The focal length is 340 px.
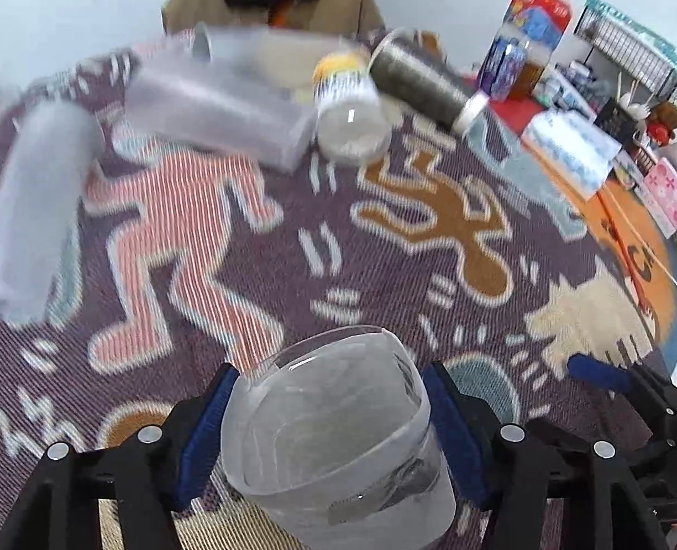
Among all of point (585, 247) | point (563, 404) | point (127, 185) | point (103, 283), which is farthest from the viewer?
point (585, 247)

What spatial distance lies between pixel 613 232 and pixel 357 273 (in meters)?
0.428

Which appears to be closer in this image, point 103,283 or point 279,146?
point 103,283

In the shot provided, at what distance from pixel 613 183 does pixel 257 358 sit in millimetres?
674

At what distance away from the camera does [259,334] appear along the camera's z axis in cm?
19.8

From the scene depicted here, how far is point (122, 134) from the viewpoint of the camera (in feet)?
0.878

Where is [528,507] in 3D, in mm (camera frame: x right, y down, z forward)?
(38, 46, 48)

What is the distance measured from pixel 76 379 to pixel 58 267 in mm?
88

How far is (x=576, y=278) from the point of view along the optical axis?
0.288 m

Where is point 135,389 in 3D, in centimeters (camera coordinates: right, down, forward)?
(-11.7, 6.6, 16.3)

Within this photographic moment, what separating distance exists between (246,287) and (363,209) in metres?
0.114

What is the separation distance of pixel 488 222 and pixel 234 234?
0.744 feet

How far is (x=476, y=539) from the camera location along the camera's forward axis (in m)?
0.153

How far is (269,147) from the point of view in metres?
0.249

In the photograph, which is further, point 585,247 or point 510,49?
point 510,49

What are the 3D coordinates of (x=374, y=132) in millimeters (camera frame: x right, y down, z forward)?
(32, -122, 272)

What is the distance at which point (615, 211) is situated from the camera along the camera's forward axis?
0.412 m

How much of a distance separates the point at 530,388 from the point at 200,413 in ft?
0.756

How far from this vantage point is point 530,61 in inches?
17.44

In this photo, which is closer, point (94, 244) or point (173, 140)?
point (94, 244)

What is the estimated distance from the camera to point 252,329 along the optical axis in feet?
0.651

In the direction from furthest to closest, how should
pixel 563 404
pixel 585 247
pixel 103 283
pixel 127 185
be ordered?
pixel 585 247 > pixel 127 185 > pixel 563 404 > pixel 103 283

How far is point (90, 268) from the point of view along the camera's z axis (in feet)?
0.634
